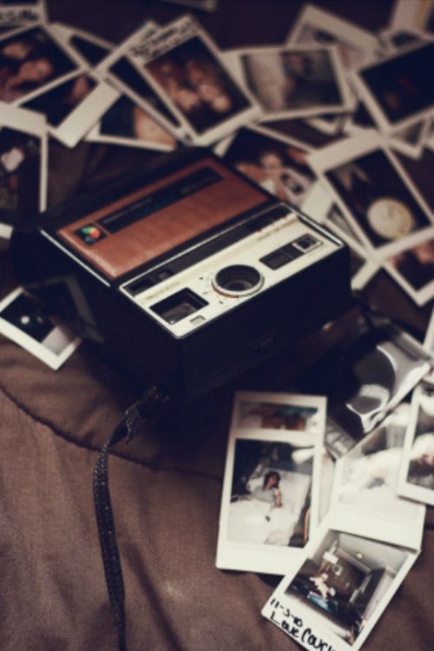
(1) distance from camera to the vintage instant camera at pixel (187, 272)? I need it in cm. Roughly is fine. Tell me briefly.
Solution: The camera is separated from the vintage instant camera at pixel (187, 272) by 64 cm.
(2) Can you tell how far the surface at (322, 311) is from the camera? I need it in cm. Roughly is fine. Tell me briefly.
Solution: The range from the camera to the surface at (322, 311) is 66 cm.
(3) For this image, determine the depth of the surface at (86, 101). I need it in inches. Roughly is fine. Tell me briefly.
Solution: Relative to the camera, the surface at (86, 101) sits at a depth of 30 in.
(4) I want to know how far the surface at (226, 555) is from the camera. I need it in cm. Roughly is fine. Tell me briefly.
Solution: From where the picture was taken, the surface at (226, 555) is about 63 cm away.
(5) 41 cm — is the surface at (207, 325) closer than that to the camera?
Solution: No.
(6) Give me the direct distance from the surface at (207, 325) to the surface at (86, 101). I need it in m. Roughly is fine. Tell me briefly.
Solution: The surface at (207, 325) and the surface at (86, 101) are 0.23 m apart.
